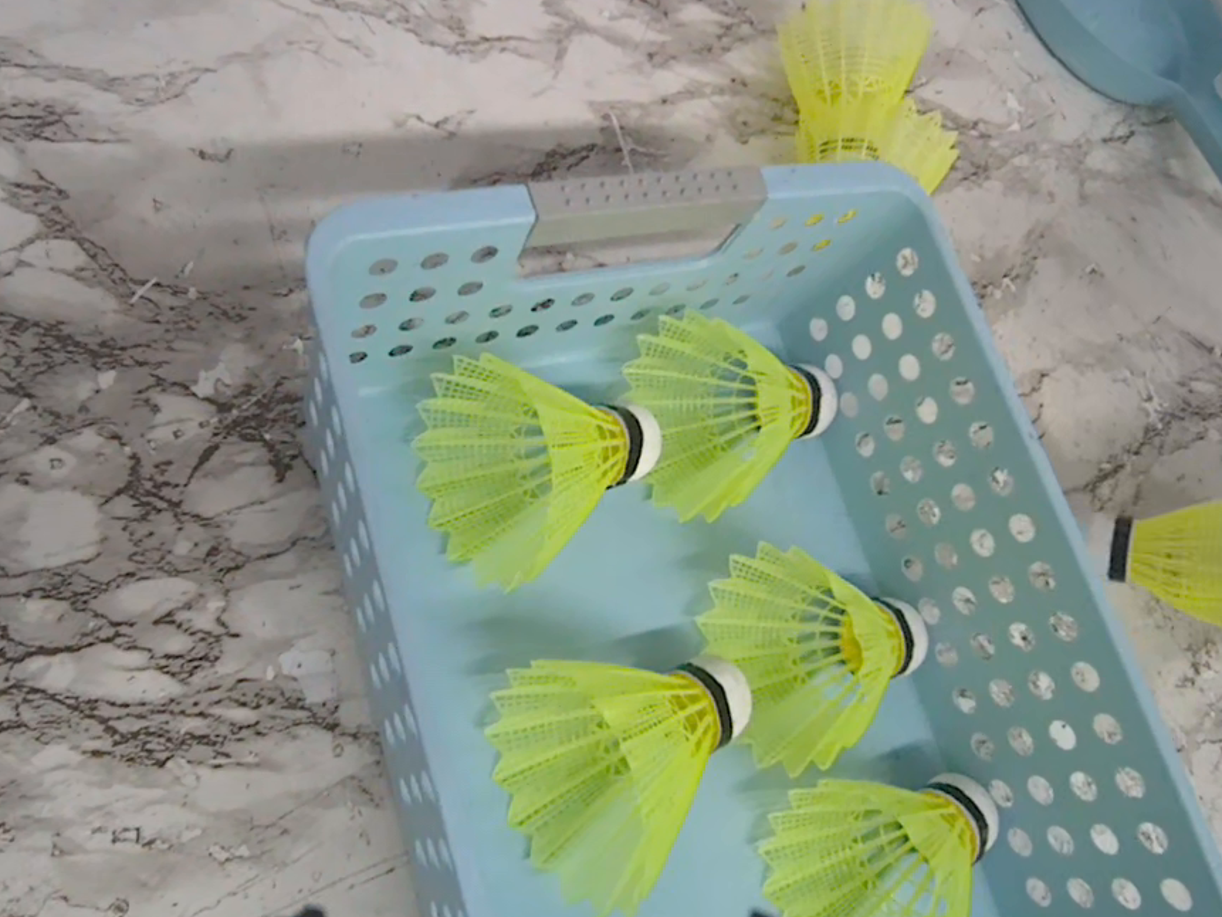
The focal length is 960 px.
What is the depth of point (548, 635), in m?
0.304
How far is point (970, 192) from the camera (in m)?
0.458
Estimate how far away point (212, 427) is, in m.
0.292
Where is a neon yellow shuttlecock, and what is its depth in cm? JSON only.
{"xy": [605, 738], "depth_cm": 26.0}
